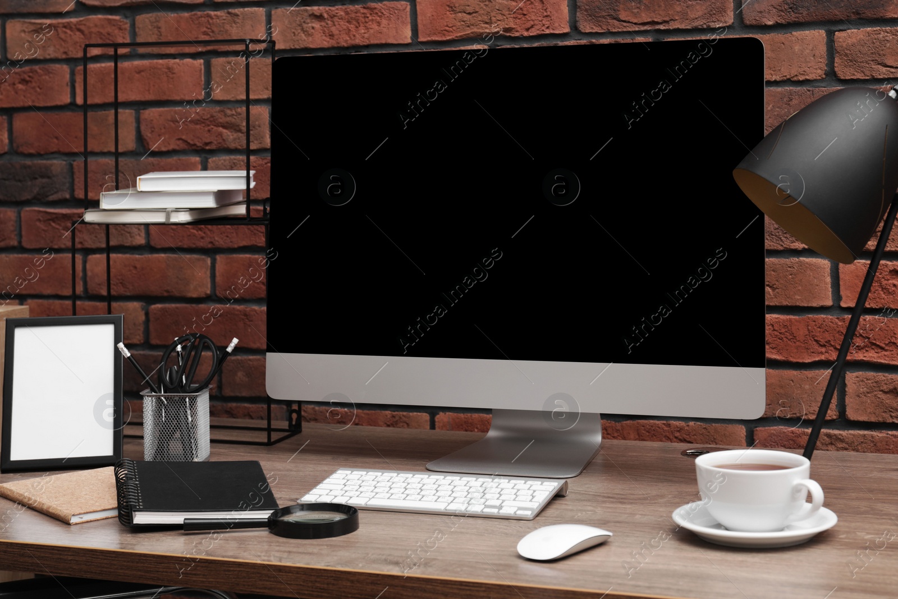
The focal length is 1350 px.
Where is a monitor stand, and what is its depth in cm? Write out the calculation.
Pixel: (528, 447)
Edges: (427, 465), (600, 438)
Apparent size = sqrt((600 - 427)^2 + (465 - 438)^2) = 175 px
Physical size ≈ 21.3 cm
Distance from the camera = focal length * physical size / apparent size = 1350 * 21.3 / 175 = 164.3 cm
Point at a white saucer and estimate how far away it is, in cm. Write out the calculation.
Pixel: (754, 540)
Edges: (673, 521), (832, 526)
Apparent size = sqrt((832 - 673)^2 + (526 - 521)^2) = 159 px
Physical size ≈ 15.3 cm
Distance from the camera = focal length * physical size / apparent size = 1350 * 15.3 / 159 = 129.9 cm
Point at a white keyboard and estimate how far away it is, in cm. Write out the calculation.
Pixel: (438, 492)
Edges: (298, 500), (565, 495)
Apparent size = sqrt((565 - 298)^2 + (500 - 495)^2) = 267 px
Physical size ≈ 28.7 cm
Distance from the camera = focal length * physical size / apparent size = 1350 * 28.7 / 267 = 145.1 cm
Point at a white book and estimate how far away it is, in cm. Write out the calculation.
Pixel: (161, 214)
Edges: (85, 217), (244, 212)
Apparent size = sqrt((244 - 85)^2 + (217 - 212)^2) = 159 px
Physical size ≈ 20.7 cm
Distance from the camera = focal length * physical size / apparent size = 1350 * 20.7 / 159 = 175.8 cm
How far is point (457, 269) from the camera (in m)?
1.625
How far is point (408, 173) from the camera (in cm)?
164.5
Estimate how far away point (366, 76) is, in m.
1.653
